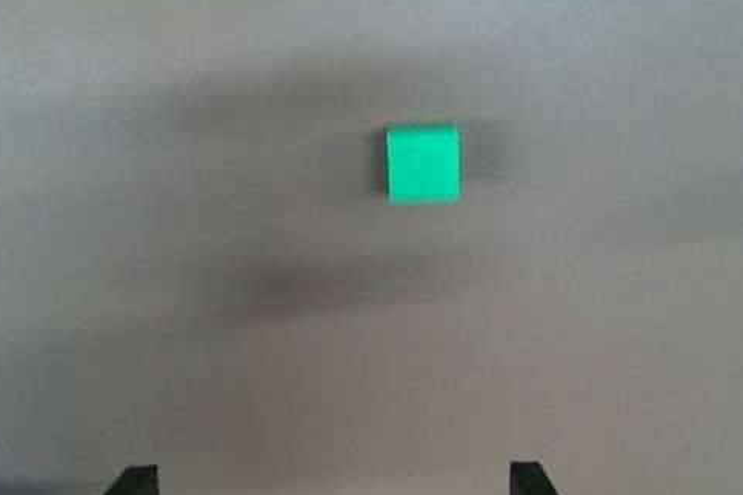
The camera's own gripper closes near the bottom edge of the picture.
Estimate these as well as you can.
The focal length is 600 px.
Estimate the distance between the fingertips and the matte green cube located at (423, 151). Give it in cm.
About 18.1 cm from the matte green cube located at (423, 151).

